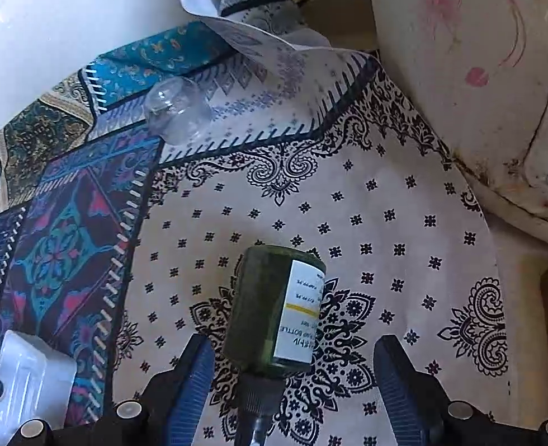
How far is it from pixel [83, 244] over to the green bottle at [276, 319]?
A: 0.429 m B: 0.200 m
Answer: B
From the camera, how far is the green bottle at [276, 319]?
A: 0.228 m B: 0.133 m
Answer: B
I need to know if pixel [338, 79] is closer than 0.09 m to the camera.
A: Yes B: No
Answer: B
